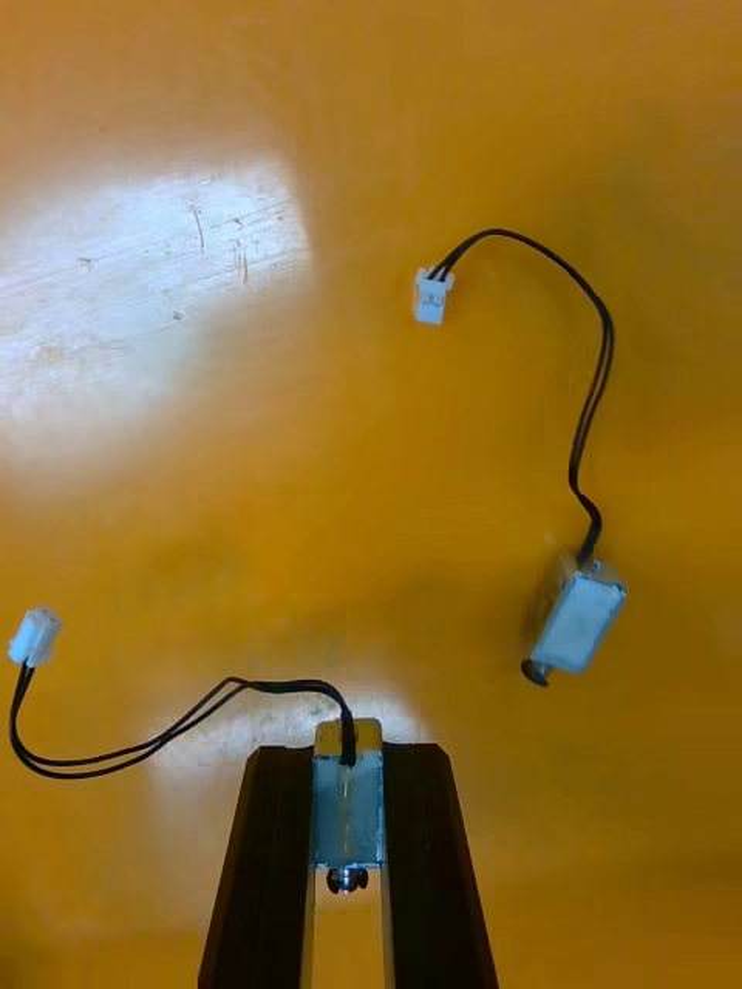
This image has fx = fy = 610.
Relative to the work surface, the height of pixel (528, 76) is 0.0cm.
